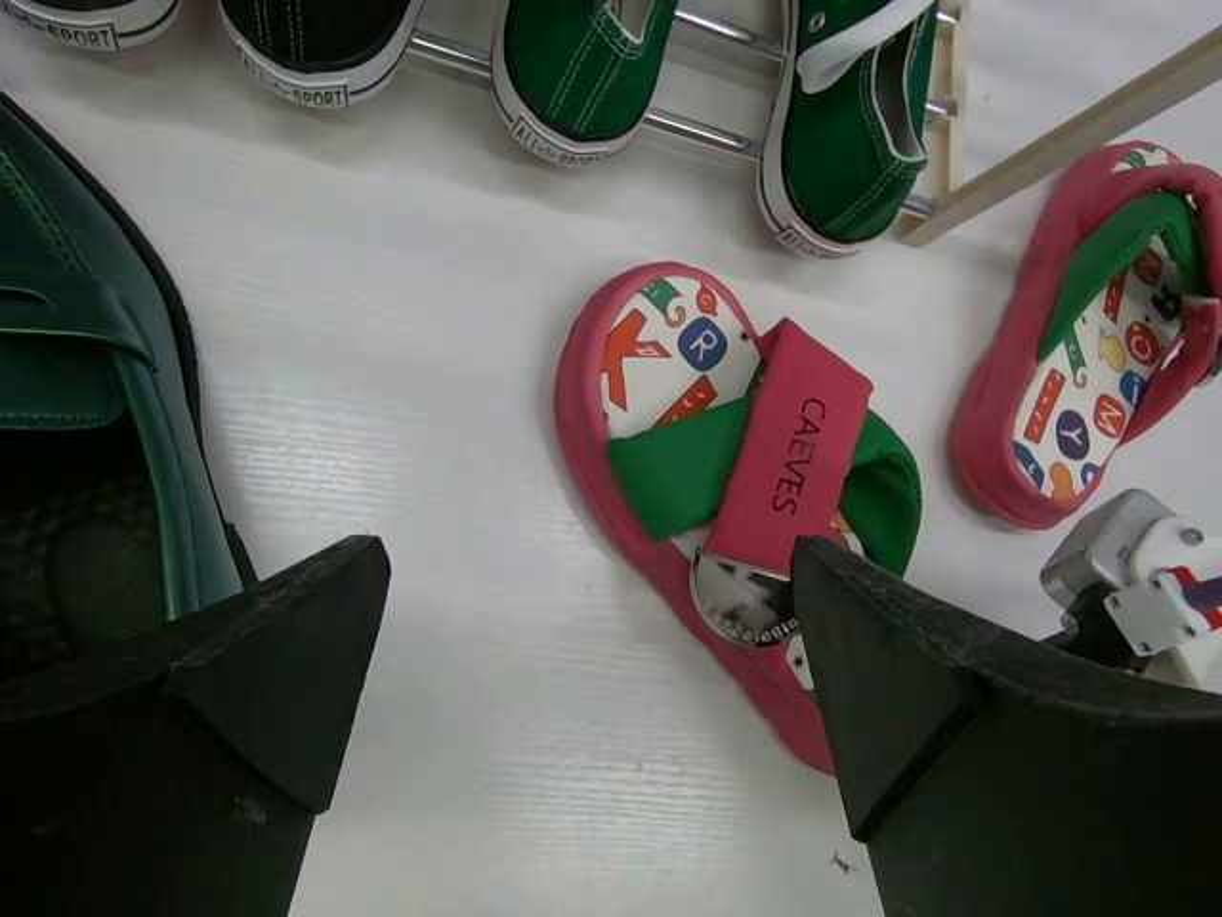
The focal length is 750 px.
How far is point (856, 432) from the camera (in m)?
0.287
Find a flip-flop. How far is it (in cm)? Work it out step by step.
Location: (711, 457)
Opposite edges: (653, 583), (867, 401)
Apparent span = √((867 − 653)² + (583 − 401)²) = 281 px
Physical span ≈ 11.8 cm
Depth = focal length × physical span / apparent span = 750 × 11.8 / 281 = 31.5 cm
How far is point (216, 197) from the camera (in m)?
0.301
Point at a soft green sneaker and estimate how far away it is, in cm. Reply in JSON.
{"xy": [842, 161], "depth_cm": 30.9}
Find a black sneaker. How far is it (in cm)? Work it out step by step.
Location: (319, 52)
Opposite edges: (239, 54), (401, 54)
Apparent span = 401 − 239 = 162 px
Physical span ≈ 5.7 cm
Depth = focal length × physical span / apparent span = 750 × 5.7 / 162 = 26.4 cm
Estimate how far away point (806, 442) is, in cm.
28.5
